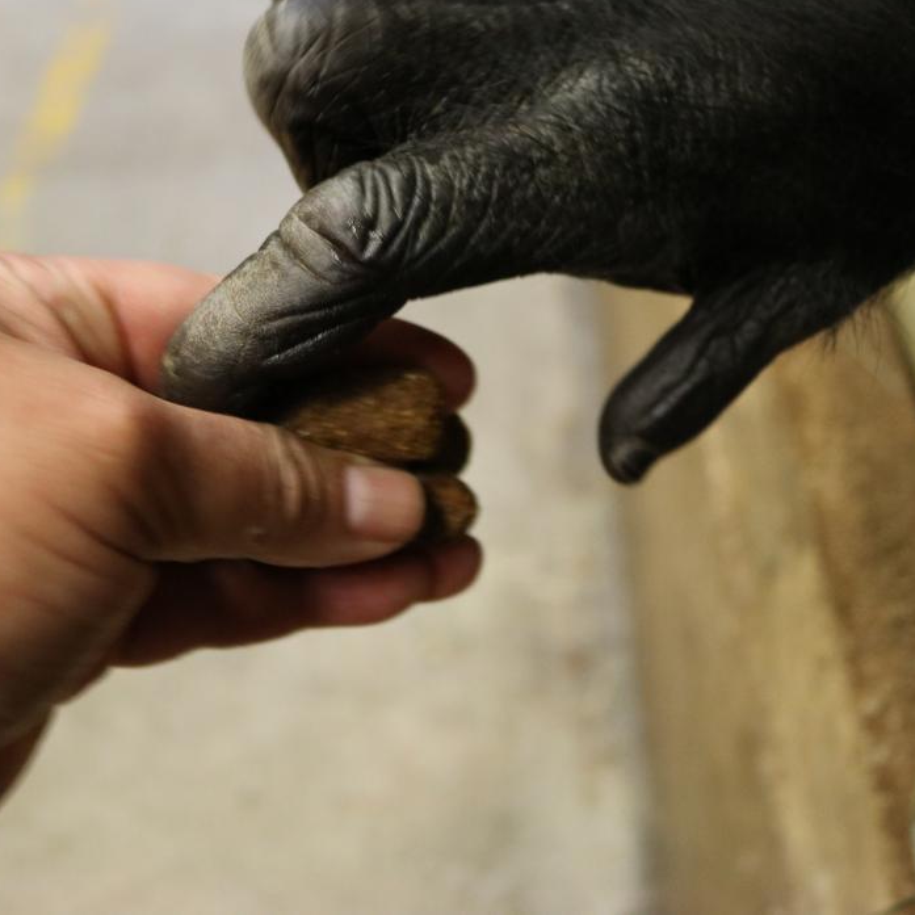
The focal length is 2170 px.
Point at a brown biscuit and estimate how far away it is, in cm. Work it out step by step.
Position in the image: (387, 431)
Endpoints: (303, 380), (478, 503)
Span in the image = √((478 − 303)² + (503 − 380)²) = 214 px
Real span ≈ 4.0 cm
Distance = focal length × real span / span in the image = 2170 × 4.0 / 214 = 40.6 cm
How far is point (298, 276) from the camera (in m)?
0.360
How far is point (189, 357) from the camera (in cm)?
37.3
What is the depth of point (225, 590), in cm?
45.4
